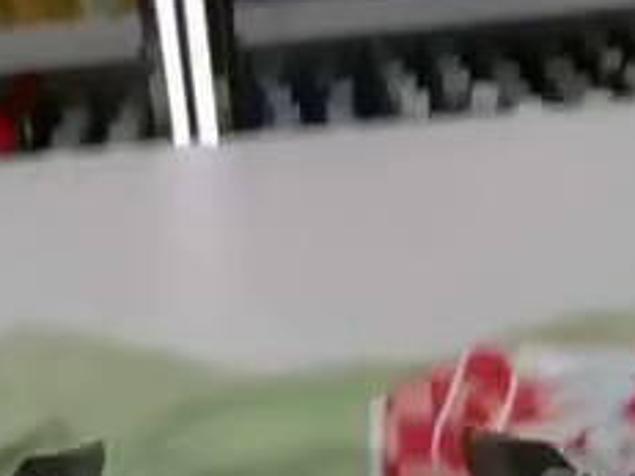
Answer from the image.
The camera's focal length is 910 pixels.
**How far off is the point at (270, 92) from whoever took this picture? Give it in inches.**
46.5 inches

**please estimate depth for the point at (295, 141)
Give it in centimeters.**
48.6 centimeters

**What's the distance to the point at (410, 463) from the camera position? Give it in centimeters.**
25.3 centimeters

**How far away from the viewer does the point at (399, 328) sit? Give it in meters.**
0.338 meters

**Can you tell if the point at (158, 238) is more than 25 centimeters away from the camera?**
Yes

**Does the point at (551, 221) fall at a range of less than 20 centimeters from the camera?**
No

